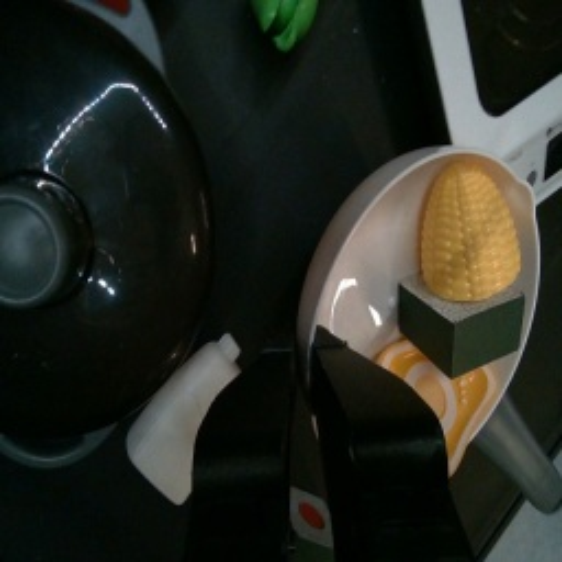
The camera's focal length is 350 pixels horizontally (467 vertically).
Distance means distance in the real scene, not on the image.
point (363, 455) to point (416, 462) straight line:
0.011 metres
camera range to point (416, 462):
0.071 metres
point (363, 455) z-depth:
0.071 metres
